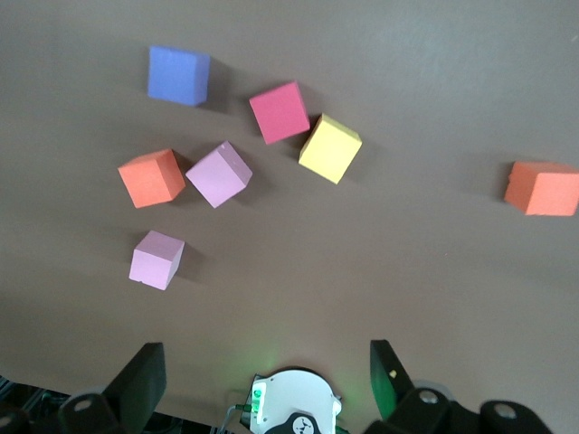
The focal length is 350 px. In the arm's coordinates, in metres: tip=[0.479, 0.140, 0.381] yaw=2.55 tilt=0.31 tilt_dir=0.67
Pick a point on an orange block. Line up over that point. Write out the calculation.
Orange block: at (151, 176)
Where the gripper would land: (305, 163)
Gap right in the image ≈ -0.212 m
Gap up in the image ≈ -0.021 m
Image right, in the arm's axes = (cos(yaw), sin(yaw)) = (cos(2.55), sin(2.55)) = (-0.830, 0.558)
Image up, in the arm's axes = (-sin(yaw), cos(yaw)) = (-0.558, -0.830)
Move = gap right × image right + gap up × image up = -0.212 × (-0.830, 0.558) + (-0.021) × (-0.558, -0.830) = (0.188, -0.101) m
Goal = tip + move = (0.479, 0.140) + (0.188, -0.101) = (0.667, 0.039) m
Length of the move = √(0.188² + (-0.101)²) = 0.213 m
Lined up before the move (within 0.02 m)? 0.213 ≥ 0.02, so no
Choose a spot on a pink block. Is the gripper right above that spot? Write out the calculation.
Pink block: at (280, 112)
Where the gripper would land: (305, 163)
Gap right in the image ≈ -0.030 m
Gap up in the image ≈ 0.065 m
Image right, in the arm's axes = (cos(yaw), sin(yaw)) = (cos(2.55), sin(2.55)) = (-0.830, 0.558)
Image up, in the arm's axes = (-sin(yaw), cos(yaw)) = (-0.558, -0.830)
Move = gap right × image right + gap up × image up = -0.030 × (-0.830, 0.558) + 0.065 × (-0.558, -0.830) = (-0.011, -0.071) m
Goal = tip + move = (0.479, 0.140) + (-0.011, -0.071) = (0.468, 0.069) m
Length of the move = √((-0.011)² + (-0.071)²) = 0.072 m
Lined up (within 0.02 m)? 0.072 ≥ 0.02, so no
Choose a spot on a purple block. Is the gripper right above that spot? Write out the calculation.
Purple block: at (157, 252)
Where the gripper would land: (305, 163)
Gap right in the image ≈ -0.229 m
Gap up in the image ≈ -0.148 m
Image right, in the arm's axes = (cos(yaw), sin(yaw)) = (cos(2.55), sin(2.55)) = (-0.830, 0.558)
Image up, in the arm's axes = (-sin(yaw), cos(yaw)) = (-0.558, -0.830)
Move = gap right × image right + gap up × image up = -0.229 × (-0.830, 0.558) + (-0.148) × (-0.558, -0.830) = (0.273, -0.005) m
Goal = tip + move = (0.479, 0.140) + (0.273, -0.005) = (0.752, 0.135) m
Length of the move = √(0.273² + (-0.005)²) = 0.273 m
Lined up (within 0.02 m)? 0.273 ≥ 0.02, so no
